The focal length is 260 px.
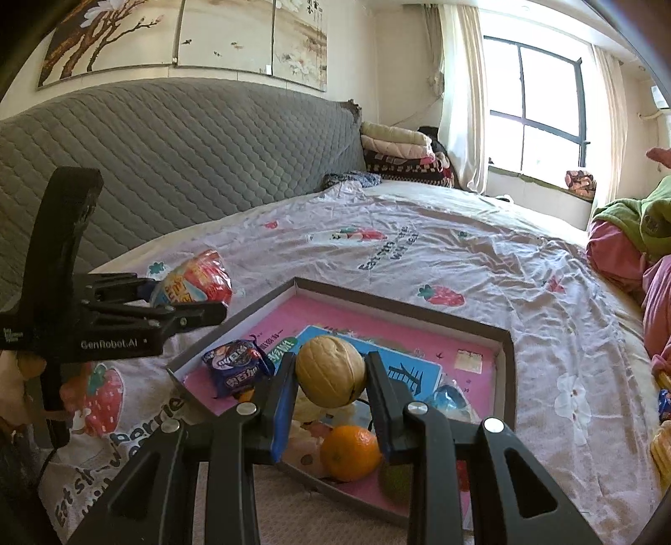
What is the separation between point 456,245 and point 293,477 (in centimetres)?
56.3

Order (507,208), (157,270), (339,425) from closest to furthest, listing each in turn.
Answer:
1. (339,425)
2. (157,270)
3. (507,208)

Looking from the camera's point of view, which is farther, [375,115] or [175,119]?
[375,115]

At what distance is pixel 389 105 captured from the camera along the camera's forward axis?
2.127 meters

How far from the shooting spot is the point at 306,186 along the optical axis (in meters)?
1.177

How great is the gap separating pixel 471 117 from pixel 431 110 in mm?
427

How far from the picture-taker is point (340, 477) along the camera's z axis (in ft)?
0.450

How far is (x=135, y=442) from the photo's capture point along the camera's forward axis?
0.468ft

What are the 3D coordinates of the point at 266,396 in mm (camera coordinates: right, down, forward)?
(-25, 38, 88)

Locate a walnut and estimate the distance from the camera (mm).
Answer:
(331, 370), 99 mm

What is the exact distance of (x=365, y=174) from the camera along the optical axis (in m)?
1.466

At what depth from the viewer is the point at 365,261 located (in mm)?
474

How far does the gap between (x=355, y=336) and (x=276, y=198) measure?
2.952 ft

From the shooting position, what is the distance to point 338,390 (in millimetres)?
97

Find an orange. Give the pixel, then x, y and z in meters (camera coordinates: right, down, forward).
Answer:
[350, 452], at (0.011, 0.100, 0.140)

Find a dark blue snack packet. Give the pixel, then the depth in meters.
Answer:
[236,367], 0.221 meters

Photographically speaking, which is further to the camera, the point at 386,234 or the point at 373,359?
the point at 386,234

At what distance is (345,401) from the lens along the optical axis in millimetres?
99

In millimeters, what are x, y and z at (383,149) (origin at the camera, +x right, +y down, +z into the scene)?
(354, -1023, 1605)

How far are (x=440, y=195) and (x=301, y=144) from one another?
74.9 cm
